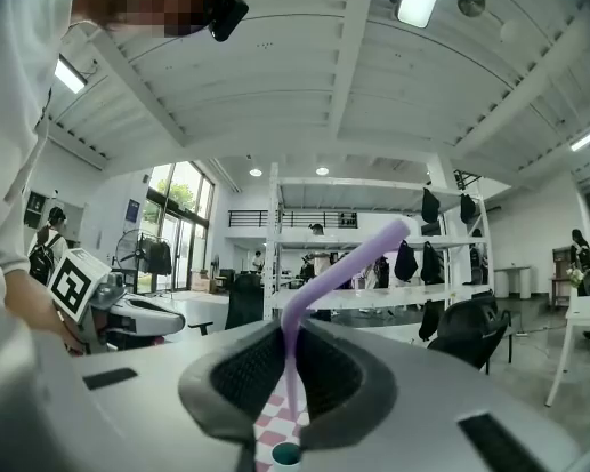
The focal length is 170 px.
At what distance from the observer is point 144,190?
9.637 feet

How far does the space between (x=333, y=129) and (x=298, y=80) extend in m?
0.628

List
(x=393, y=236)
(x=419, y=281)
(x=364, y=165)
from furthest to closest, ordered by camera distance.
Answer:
1. (x=364, y=165)
2. (x=419, y=281)
3. (x=393, y=236)

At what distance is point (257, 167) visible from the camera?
18.811 ft

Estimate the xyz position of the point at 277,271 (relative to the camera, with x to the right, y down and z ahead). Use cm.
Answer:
(-16.3, 33.8, 161.1)

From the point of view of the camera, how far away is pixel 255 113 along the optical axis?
161.6 cm

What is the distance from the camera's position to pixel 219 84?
1207mm

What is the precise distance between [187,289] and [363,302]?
573.3 cm

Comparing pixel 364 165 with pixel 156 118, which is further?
pixel 364 165

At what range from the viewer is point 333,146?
5.998 ft

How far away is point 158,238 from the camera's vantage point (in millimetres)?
3667

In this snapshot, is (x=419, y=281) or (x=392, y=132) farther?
(x=419, y=281)

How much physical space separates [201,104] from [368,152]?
6.427 ft

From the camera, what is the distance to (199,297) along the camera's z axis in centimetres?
414.3

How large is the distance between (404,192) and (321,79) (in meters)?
1.248

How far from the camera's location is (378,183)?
3.822ft

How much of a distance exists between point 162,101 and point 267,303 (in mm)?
2210

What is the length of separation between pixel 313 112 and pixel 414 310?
4255 mm

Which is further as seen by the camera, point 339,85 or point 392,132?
point 392,132

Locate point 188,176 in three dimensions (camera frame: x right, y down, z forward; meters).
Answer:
(-3.467, -1.950, 4.917)

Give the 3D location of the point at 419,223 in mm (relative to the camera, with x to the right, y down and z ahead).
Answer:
(2993, -300, 3624)

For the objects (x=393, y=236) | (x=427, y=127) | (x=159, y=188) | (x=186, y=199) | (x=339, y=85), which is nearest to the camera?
(x=393, y=236)

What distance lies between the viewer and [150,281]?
11.511 feet
